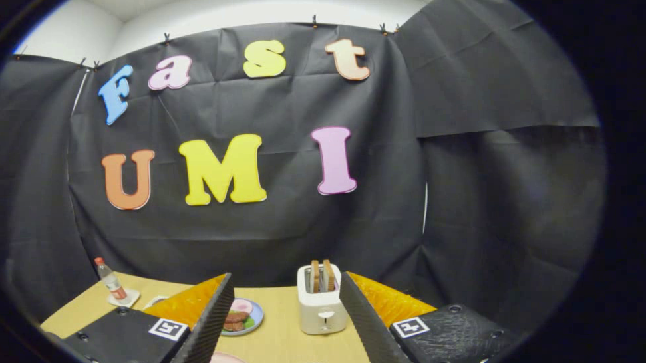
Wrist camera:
Taking depth into account, pixel 203,185 and pixel 398,235 are 87.8 cm apart.
The z-distance from the camera to pixel 398,235 is 90.8 cm.
From pixel 392,156 to pixel 447,161 it is 25.3 cm.
In camera coordinates, pixel 191,255 has a depth of 72.9 cm.
Between pixel 203,185 and pixel 392,156, the lens is nearest to pixel 203,185.
